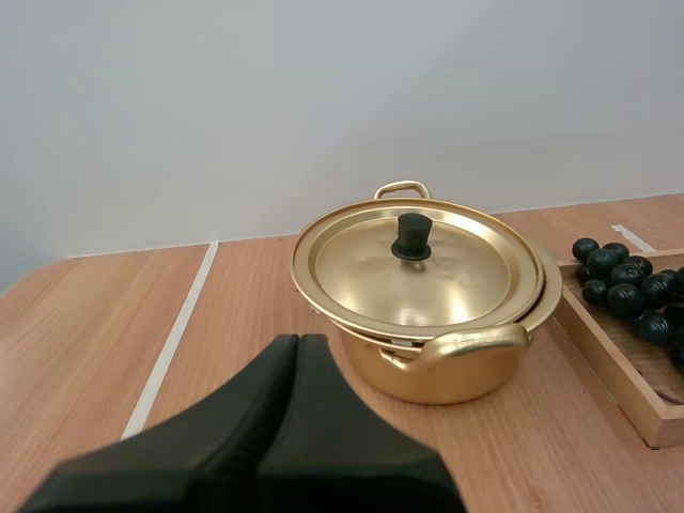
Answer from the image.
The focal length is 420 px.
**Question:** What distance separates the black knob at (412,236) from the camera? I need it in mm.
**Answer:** Approx. 275 mm.

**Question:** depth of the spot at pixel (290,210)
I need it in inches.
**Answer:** Approx. 19.3 in.

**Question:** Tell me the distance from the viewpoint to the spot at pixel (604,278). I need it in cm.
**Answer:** Approx. 31.8 cm.

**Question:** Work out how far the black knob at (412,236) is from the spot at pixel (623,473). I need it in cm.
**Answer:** Approx. 17.8 cm.

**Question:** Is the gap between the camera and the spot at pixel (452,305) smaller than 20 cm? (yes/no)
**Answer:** No.

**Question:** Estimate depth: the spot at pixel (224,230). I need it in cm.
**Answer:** Approx. 49.9 cm.

